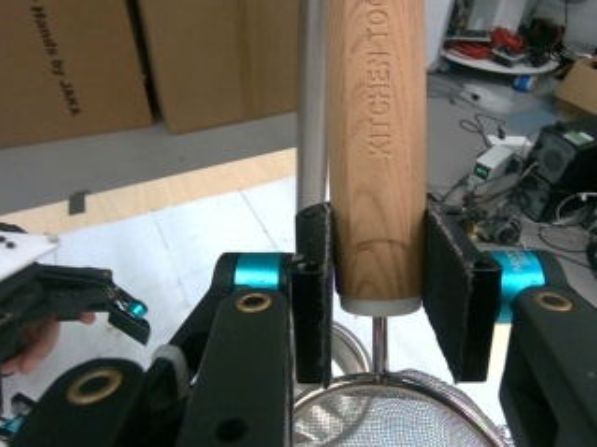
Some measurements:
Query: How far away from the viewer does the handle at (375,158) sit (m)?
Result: ~0.098 metres
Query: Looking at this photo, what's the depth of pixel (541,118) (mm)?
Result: ~2282 millimetres
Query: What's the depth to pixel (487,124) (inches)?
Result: ~86.6 inches
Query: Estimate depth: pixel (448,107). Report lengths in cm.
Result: ~232.7 centimetres
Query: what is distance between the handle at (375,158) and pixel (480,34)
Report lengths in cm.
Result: ~307.5 centimetres
